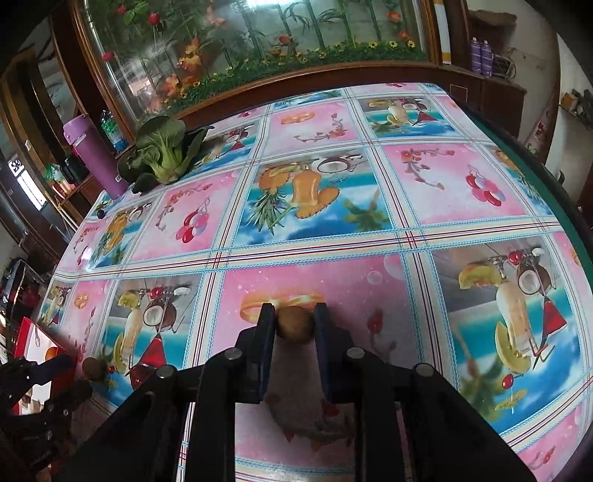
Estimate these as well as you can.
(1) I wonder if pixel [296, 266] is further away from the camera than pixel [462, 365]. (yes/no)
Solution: Yes
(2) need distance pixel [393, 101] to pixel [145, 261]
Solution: 40.7 cm
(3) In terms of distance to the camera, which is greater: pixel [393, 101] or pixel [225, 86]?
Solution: Pixel [225, 86]
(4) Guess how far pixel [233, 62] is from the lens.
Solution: 84.3 cm
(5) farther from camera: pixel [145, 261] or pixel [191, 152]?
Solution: Pixel [191, 152]
